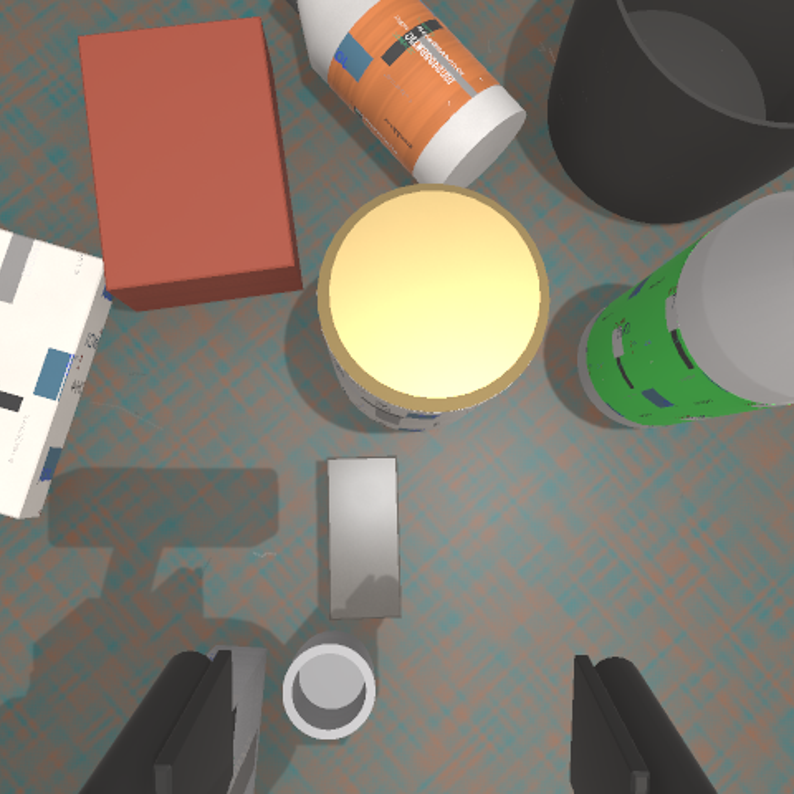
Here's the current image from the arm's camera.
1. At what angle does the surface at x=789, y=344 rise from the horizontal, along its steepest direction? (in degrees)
66
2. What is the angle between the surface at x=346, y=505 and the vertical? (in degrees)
90
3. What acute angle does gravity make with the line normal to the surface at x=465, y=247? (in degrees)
0
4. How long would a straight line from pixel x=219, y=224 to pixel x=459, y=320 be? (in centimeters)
12.3
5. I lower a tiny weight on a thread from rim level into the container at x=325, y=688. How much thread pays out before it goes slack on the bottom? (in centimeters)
2.5
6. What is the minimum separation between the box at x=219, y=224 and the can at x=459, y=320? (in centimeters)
2.1
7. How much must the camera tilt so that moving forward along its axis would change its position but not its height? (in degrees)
84
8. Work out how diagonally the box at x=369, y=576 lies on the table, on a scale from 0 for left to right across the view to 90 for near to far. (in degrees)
88
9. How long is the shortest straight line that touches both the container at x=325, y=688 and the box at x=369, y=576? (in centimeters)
1.0
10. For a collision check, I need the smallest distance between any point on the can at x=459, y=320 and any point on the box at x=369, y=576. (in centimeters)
1.2
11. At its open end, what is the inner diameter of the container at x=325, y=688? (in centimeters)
2.9
